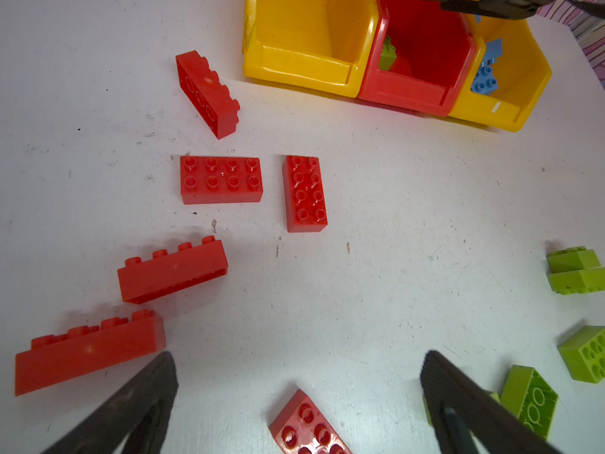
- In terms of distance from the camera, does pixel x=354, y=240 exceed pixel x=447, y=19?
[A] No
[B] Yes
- A
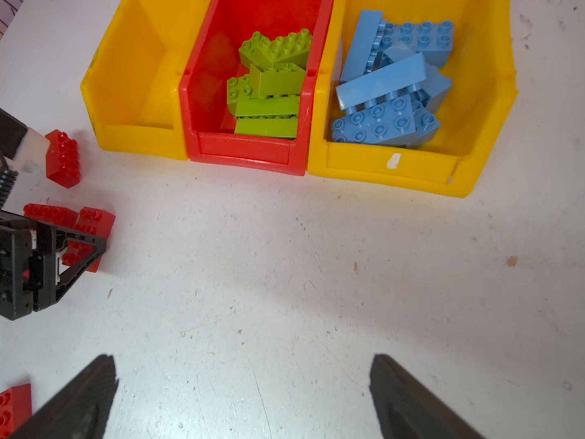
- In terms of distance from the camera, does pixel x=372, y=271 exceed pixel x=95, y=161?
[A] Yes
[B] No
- B
